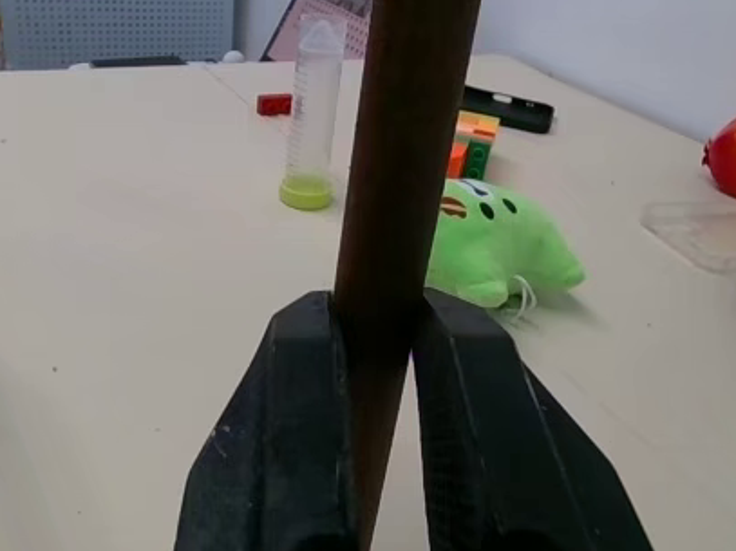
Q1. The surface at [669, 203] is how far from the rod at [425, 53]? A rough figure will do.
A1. Approximately 49 cm.

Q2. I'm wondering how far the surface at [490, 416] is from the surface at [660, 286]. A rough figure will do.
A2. About 38 cm apart.

